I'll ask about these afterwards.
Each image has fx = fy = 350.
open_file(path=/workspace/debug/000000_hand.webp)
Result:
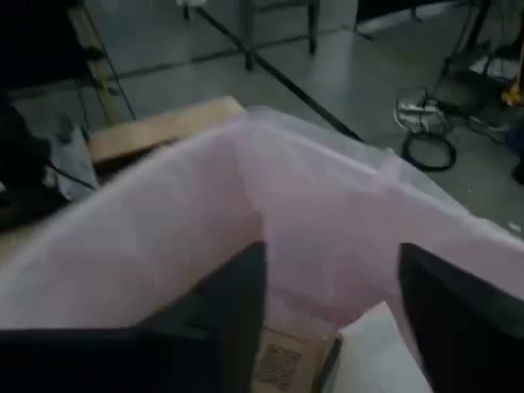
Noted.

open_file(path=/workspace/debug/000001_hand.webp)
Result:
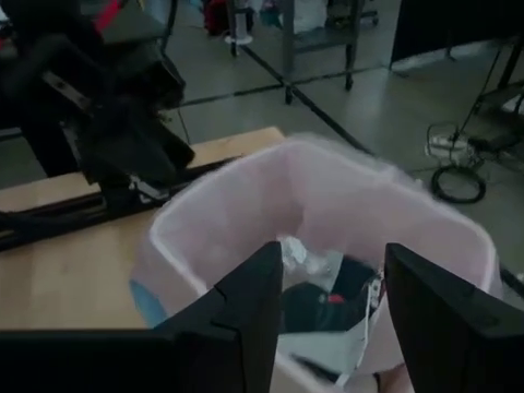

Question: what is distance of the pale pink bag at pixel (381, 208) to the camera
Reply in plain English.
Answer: The camera is 0.29 m from the pale pink bag at pixel (381, 208).

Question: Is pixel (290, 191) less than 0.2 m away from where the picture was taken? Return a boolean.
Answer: False

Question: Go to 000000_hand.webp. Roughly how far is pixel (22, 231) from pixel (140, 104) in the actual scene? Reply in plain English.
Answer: Roughly 1.91 m in a straight line.

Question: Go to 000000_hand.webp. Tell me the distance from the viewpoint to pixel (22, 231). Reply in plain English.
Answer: I'd say 0.56 m.

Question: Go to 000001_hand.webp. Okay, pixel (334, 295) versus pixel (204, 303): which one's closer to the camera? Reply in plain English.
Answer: Looks like pixel (204, 303).

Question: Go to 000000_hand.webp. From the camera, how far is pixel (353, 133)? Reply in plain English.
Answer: Approximately 2.04 m.

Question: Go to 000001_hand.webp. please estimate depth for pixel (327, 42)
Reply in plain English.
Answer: I'd estimate 2.70 m.

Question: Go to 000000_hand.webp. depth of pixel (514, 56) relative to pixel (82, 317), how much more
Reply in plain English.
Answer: Depth difference is 2.00 m.

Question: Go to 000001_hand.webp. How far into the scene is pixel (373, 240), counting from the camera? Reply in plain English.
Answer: Pixel (373, 240) sits about 0.30 m away.

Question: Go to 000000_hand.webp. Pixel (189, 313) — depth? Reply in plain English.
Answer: Close to 0.07 m.

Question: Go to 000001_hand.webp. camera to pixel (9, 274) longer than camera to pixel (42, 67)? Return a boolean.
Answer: True

